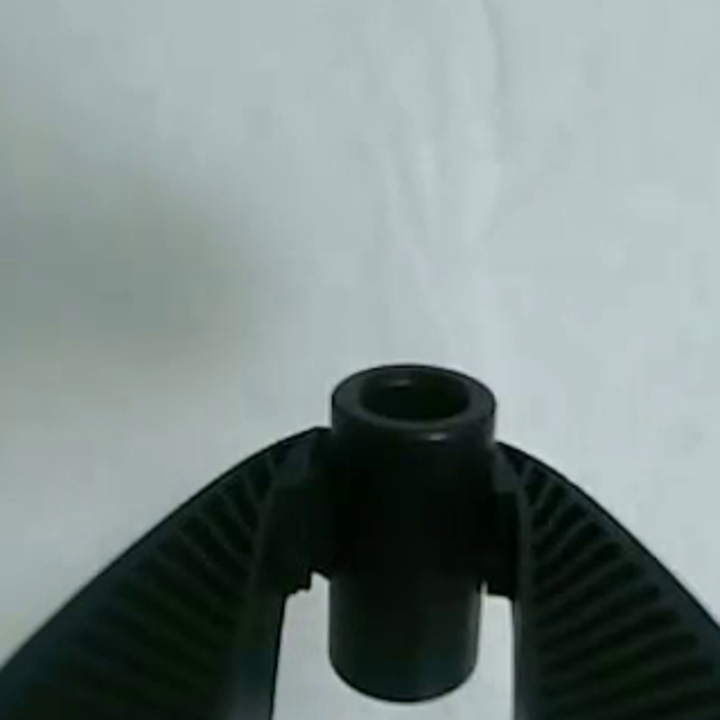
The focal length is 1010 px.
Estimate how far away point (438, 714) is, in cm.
19.0
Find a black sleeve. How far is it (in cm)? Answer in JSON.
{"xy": [411, 549], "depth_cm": 12.5}
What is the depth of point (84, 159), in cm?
17.2
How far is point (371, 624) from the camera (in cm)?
13.0
